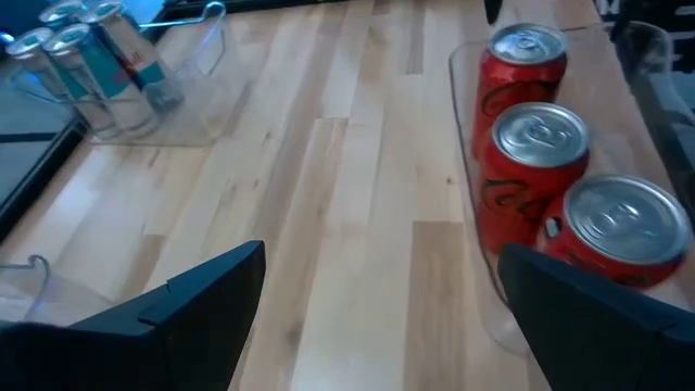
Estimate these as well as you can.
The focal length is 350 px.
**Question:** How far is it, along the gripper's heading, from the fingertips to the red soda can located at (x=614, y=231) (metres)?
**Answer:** 0.064 metres

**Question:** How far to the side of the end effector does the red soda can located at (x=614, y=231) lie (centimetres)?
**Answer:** 12.3 centimetres right

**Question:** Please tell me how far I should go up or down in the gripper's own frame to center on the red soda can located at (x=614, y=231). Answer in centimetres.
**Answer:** 2.0 centimetres down

